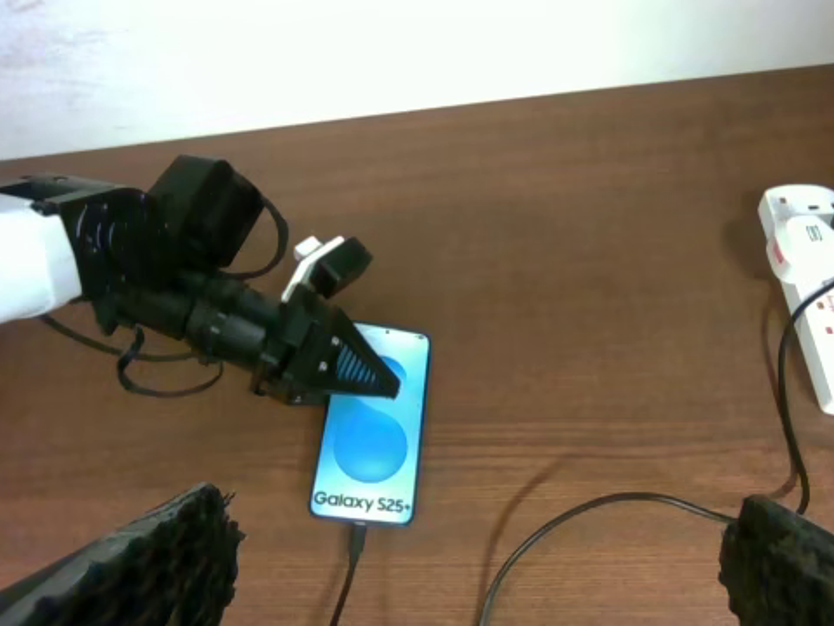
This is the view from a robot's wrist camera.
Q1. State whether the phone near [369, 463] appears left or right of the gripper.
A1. Left, judging by the image.

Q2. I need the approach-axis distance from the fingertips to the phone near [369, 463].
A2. 0.26 meters forward.

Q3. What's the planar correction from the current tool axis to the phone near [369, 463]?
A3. Go 0.09 meters left and 0.20 meters down.

